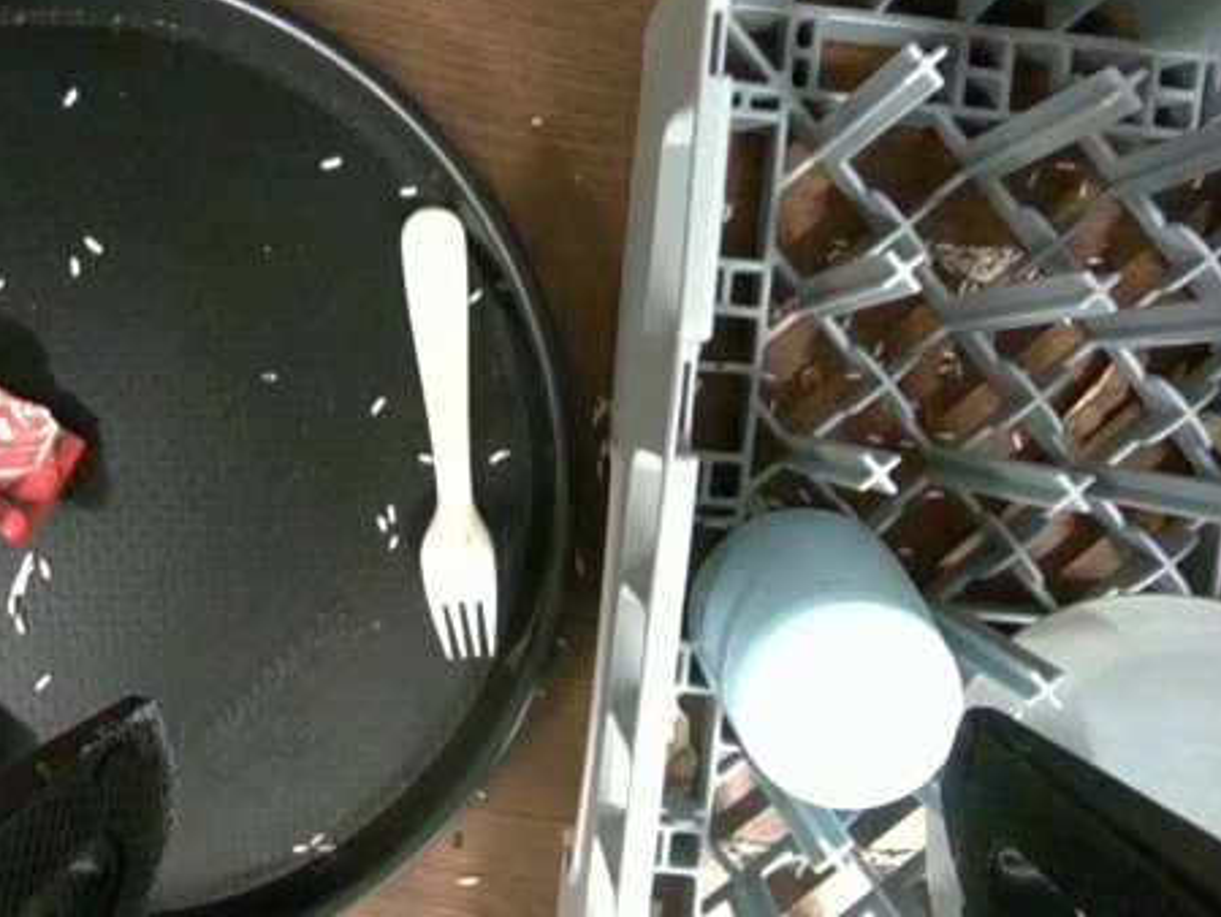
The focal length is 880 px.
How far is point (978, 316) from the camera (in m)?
0.284
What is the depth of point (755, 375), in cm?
30.6
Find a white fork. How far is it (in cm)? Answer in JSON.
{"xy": [459, 579], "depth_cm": 31.5}
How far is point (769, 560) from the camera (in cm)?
26.2
